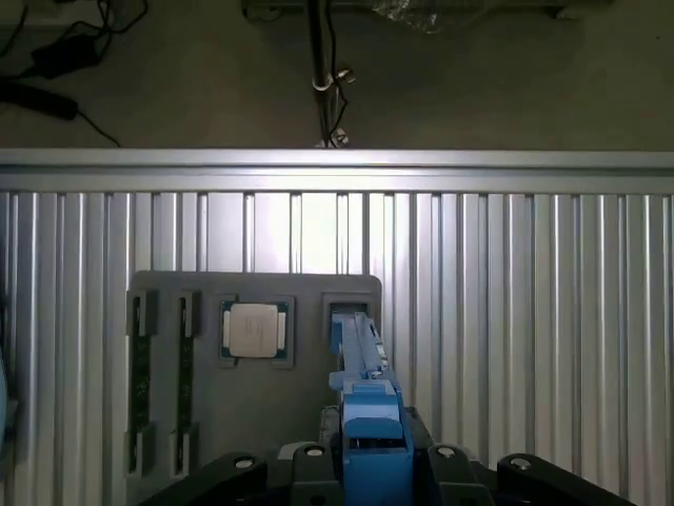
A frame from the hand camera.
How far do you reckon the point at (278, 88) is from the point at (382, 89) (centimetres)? 29.9
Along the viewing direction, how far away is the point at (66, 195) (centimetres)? 34.7
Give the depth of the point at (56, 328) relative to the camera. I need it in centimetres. 34.4
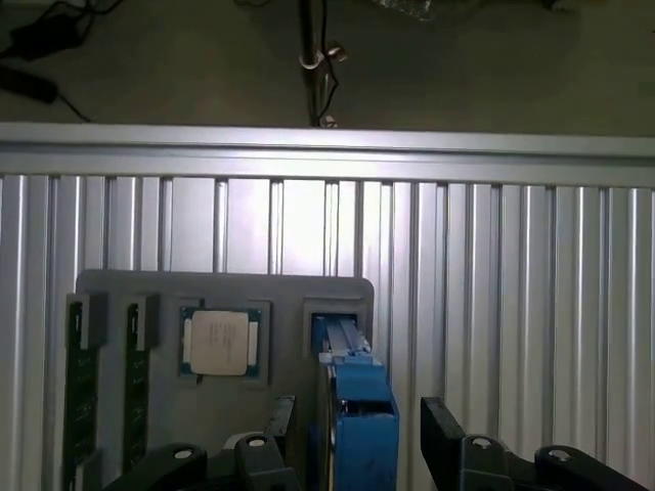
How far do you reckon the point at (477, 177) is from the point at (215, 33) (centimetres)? 109.0
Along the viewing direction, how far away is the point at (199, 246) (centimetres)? 28.4
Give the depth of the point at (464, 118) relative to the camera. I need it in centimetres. 111.9
